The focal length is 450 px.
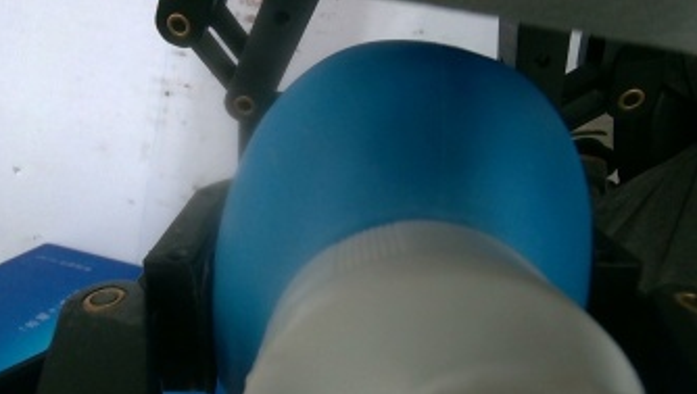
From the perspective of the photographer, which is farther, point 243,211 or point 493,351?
point 243,211

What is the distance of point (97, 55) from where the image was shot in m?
0.331

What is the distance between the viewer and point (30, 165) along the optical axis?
1.167 ft

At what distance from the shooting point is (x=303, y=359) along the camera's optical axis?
5.2 cm

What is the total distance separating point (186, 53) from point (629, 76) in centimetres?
30.1

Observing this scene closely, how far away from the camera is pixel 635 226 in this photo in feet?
1.531

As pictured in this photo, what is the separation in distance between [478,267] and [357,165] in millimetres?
25

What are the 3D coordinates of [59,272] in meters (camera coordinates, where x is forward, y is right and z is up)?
(0.333, -0.221, -0.057)

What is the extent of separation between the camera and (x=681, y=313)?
7.5 centimetres

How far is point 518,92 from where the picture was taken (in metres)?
0.082

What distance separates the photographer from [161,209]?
361 millimetres

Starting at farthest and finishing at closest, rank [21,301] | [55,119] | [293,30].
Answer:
[55,119] → [21,301] → [293,30]

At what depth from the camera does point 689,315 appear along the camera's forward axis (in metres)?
0.074

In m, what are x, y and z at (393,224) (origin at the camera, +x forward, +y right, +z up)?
(0.067, 0.006, -0.004)

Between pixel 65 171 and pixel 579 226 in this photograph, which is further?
pixel 65 171

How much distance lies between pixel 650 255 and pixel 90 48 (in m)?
0.525

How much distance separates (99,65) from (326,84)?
326 mm

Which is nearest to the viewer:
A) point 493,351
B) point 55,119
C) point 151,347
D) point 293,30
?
point 493,351

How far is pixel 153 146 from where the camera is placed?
34.7cm

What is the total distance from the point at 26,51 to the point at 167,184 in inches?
5.89

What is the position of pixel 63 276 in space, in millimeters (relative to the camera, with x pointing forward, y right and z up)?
(330, -215, -60)

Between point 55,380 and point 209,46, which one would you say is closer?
point 55,380

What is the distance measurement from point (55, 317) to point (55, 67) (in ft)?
0.625
